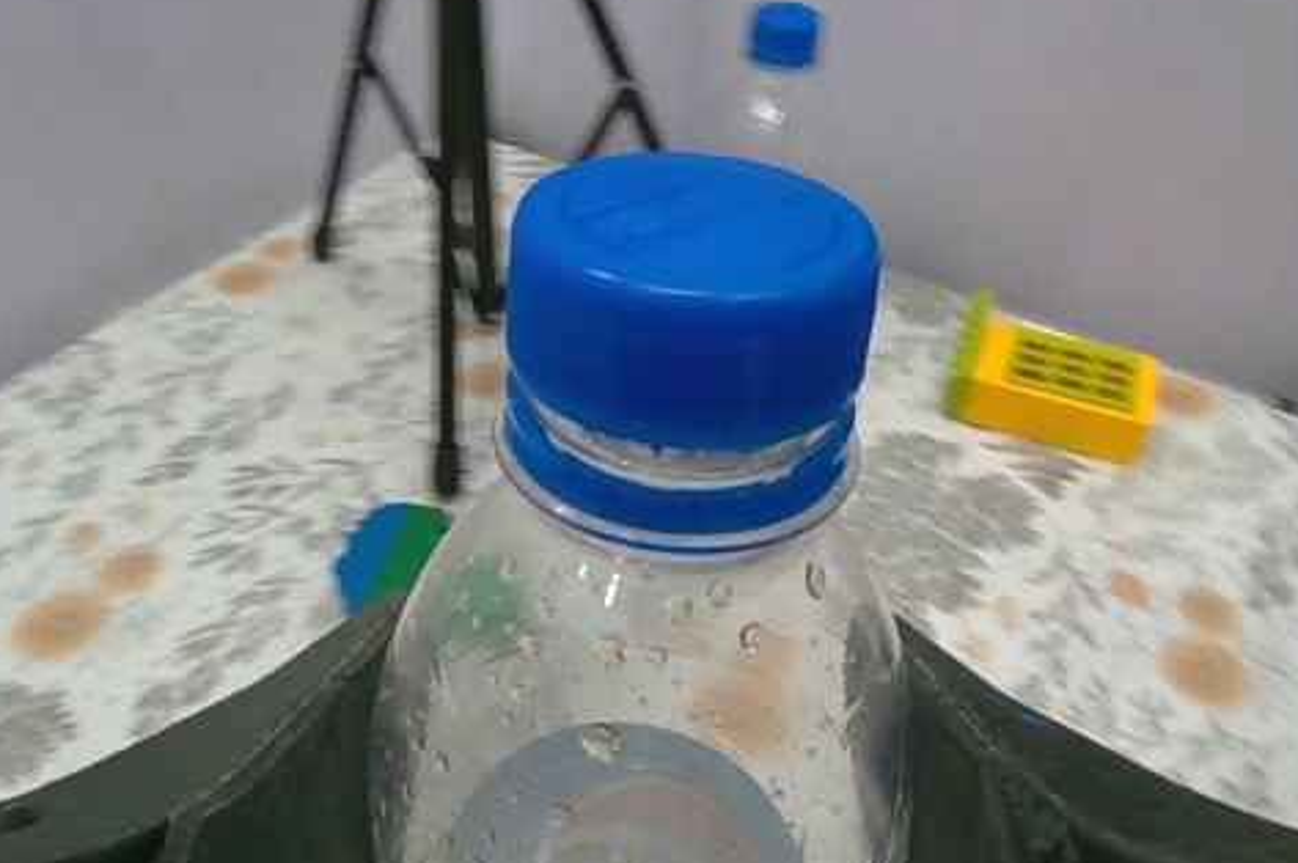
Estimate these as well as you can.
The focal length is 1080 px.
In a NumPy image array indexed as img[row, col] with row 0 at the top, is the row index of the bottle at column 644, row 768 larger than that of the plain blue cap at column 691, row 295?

yes

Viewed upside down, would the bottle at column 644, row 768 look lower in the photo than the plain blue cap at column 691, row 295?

no

